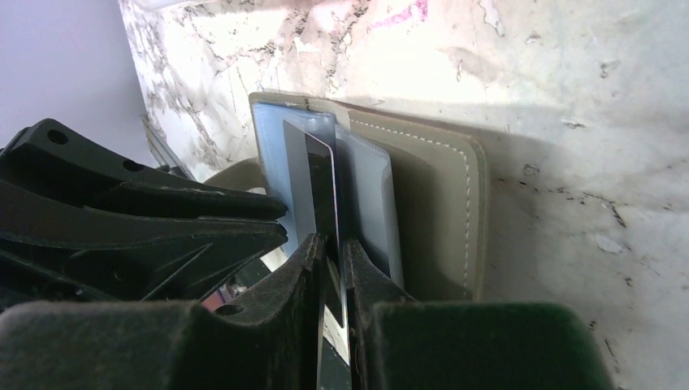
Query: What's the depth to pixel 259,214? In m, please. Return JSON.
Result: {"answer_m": 0.193}
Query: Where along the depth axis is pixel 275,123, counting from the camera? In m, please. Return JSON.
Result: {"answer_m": 0.179}
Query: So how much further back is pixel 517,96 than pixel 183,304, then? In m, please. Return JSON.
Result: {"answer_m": 0.050}
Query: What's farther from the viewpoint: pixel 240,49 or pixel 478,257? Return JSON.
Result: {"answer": "pixel 240,49"}
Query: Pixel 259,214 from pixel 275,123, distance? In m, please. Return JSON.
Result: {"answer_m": 0.050}
